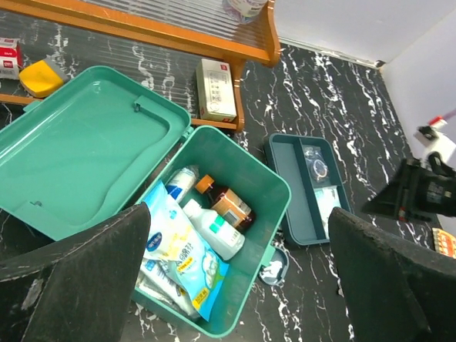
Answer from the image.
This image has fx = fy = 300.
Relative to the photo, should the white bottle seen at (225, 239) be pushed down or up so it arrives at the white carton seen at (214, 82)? up
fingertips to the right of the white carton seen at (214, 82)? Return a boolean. true
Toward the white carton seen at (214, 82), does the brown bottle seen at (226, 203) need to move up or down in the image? up
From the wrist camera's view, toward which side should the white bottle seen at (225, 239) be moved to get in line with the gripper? right
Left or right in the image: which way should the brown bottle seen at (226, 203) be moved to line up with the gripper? right
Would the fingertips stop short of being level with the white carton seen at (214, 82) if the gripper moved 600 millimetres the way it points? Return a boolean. false
